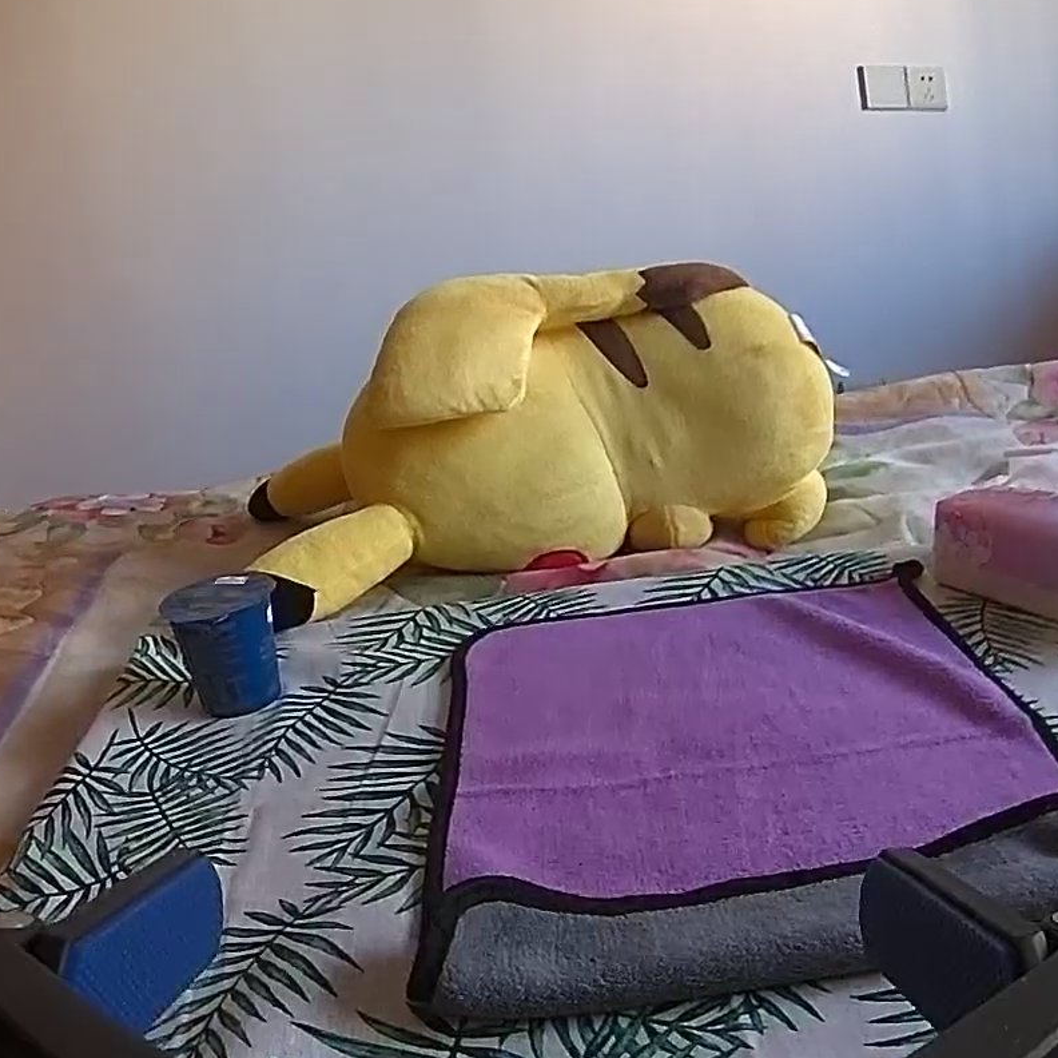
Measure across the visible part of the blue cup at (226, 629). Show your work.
Physical size ≈ 7.5 cm
Opposite edges: (211, 578), (251, 711)
Size in the image = √((251 - 211)² + (711 - 578)²) = 139 px
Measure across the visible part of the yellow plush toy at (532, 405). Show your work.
Physical size ≈ 20.3 cm
Opposite edges: (512, 275), (556, 552)
Size in the image = √((556 - 512)² + (552 - 275)²) = 280 px
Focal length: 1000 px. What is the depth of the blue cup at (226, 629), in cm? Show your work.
Depth = focal length × physical size / size in the image = 1000 × 7.5 / 139 = 54.0 cm
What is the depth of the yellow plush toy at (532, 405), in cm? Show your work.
Depth = focal length × physical size / size in the image = 1000 × 20.3 / 280 = 72.5 cm
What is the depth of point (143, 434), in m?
1.63
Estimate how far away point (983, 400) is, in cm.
93.7
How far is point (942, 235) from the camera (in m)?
1.54
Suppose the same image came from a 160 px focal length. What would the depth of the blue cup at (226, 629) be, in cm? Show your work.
Depth = focal length × physical size / size in the image = 160 × 7.5 / 139 = 8.6 cm
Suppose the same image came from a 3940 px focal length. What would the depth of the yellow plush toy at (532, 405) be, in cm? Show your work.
Depth = focal length × physical size / size in the image = 3940 × 20.3 / 280 = 285.6 cm
